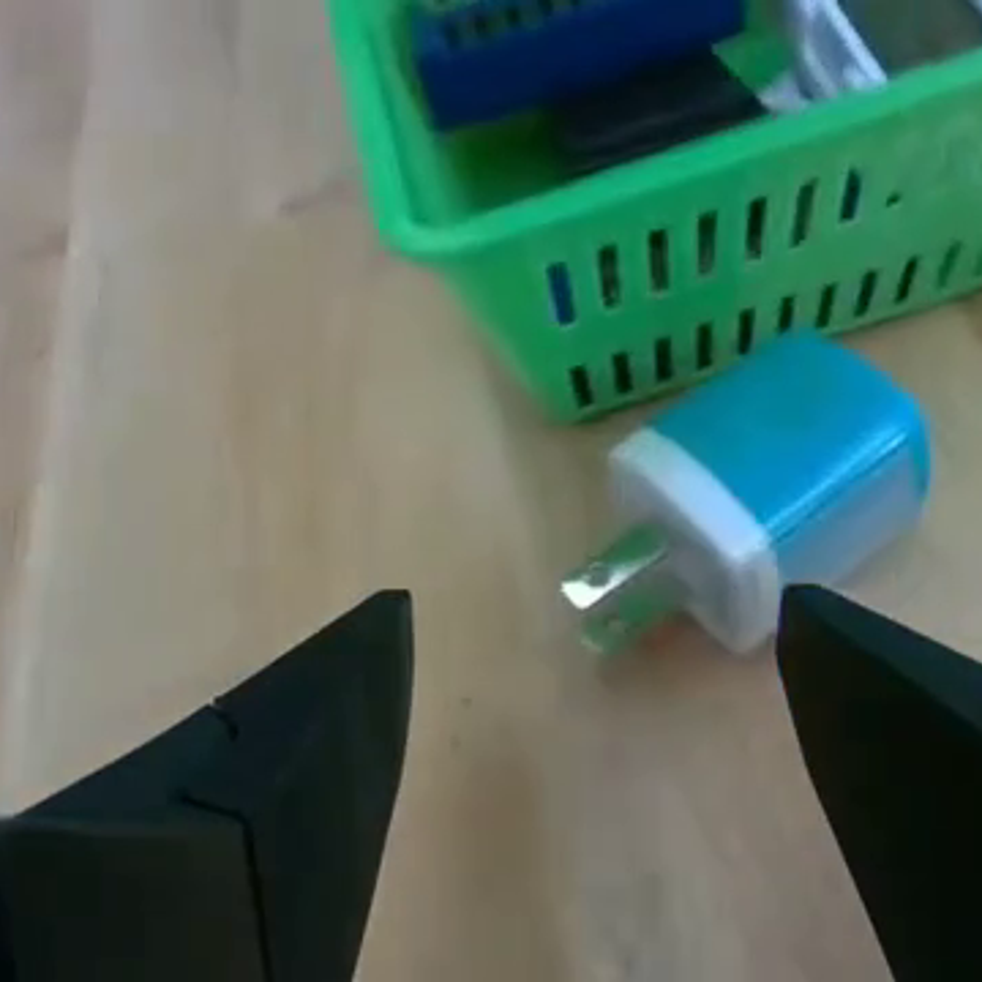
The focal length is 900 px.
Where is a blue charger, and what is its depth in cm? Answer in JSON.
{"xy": [770, 481], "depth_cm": 11.1}
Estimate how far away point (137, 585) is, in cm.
16.0
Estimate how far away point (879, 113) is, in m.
0.106
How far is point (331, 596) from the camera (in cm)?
15.1
